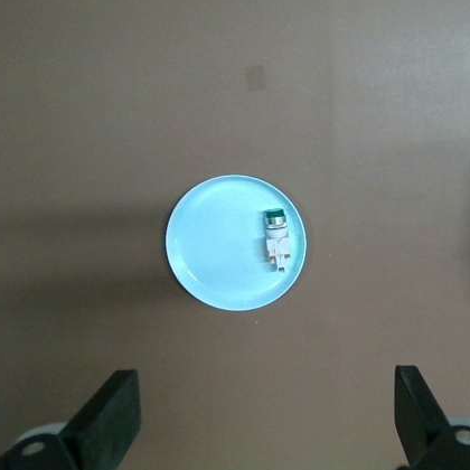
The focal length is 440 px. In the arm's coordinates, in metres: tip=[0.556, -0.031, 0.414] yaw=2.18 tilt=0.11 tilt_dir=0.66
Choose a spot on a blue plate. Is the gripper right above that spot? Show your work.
Blue plate: pixel (217, 256)
Where the gripper would land: (286, 201)
Gap right in the image ~ -0.096 m
Gap up in the image ~ -0.075 m
Image right, in the arm's axes = (cos(yaw), sin(yaw)) = (cos(2.18), sin(2.18)) = (-0.572, 0.820)
Image up, in the arm's axes = (-sin(yaw), cos(yaw)) = (-0.820, -0.572)
Move = gap right * image right + gap up * image up = -0.096 * (-0.572, 0.820) + (-0.075) * (-0.820, -0.572) = (0.116, -0.036) m
Target = tip + move = (0.556, -0.031) + (0.116, -0.036) = (0.672, -0.067) m
Distance to move = sqrt(0.116**2 + (-0.036)**2) = 0.121 m
Lined up (within 0.02 m)? 0.121 >= 0.02, so no
